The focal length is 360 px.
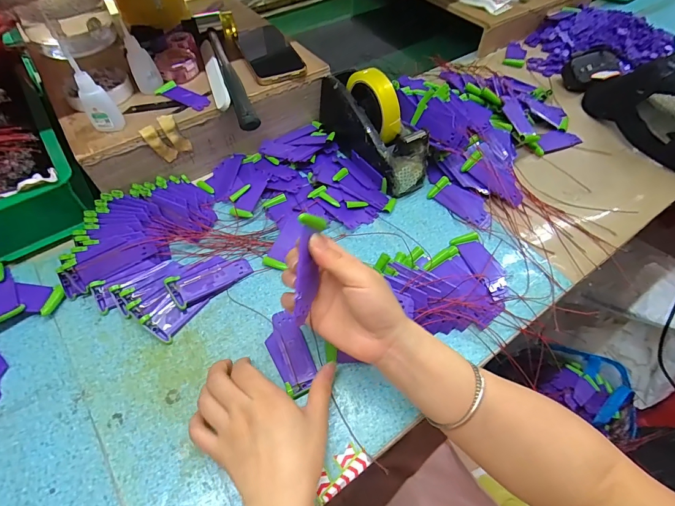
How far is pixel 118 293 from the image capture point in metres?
0.384

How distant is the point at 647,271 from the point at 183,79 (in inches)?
49.11

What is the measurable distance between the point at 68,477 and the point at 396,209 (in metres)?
0.431

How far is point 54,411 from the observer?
0.332 metres

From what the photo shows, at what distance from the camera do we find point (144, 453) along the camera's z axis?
31.1cm

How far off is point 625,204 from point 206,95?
575 mm

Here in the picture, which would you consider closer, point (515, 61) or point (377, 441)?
point (377, 441)

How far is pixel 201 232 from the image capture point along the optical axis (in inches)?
17.34

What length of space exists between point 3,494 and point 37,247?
0.864ft

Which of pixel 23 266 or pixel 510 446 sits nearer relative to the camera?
pixel 510 446

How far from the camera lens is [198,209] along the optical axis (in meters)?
0.449

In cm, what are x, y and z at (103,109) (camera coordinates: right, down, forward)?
(-26.9, -16.5, 41.2)

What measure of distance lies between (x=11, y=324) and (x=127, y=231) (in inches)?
5.85

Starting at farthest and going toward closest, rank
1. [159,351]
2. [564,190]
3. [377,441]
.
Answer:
1. [564,190]
2. [159,351]
3. [377,441]

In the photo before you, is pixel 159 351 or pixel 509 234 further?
pixel 509 234

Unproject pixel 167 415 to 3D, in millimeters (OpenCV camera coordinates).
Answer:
(-158, 150, 330)

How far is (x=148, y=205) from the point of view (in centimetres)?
43.6

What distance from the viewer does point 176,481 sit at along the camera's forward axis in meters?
0.300

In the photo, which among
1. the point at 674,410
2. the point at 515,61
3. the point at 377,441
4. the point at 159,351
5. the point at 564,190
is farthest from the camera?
the point at 674,410

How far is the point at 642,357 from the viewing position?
0.943m

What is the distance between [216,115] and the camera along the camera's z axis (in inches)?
18.24

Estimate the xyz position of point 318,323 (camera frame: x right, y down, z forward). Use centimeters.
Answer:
(-1.7, 6.2, 31.2)

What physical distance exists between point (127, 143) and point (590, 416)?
911mm
